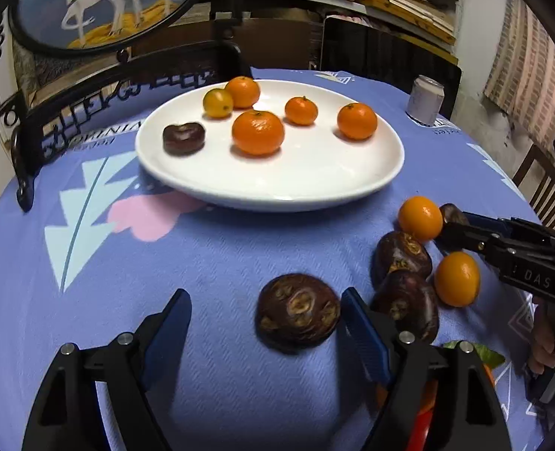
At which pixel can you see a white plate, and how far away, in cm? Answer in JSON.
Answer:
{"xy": [271, 189], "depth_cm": 17.1}

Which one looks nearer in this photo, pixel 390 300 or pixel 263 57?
pixel 390 300

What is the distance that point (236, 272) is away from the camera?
13.2 cm

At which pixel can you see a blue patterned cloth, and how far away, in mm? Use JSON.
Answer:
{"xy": [215, 256], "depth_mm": 138}

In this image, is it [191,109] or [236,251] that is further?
[191,109]

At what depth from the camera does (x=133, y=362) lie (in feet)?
0.189

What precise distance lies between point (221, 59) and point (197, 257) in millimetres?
341

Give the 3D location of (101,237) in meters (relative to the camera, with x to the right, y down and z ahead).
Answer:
(-0.132, 0.008, 0.136)

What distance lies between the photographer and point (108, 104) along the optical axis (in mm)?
223

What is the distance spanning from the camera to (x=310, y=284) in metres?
0.107

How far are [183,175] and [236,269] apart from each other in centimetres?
9.0

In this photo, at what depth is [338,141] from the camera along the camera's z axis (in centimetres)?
23.1

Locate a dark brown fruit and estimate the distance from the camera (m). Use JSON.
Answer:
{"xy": [299, 316], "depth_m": 0.098}

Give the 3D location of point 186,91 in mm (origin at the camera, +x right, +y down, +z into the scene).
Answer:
(-144, -218, 305)

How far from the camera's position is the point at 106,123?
0.244 m

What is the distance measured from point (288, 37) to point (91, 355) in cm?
116.5

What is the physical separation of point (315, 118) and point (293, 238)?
0.534ft

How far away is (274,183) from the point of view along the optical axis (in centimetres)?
17.5

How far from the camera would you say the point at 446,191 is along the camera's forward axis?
21.1 cm

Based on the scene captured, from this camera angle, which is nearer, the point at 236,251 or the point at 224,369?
the point at 224,369
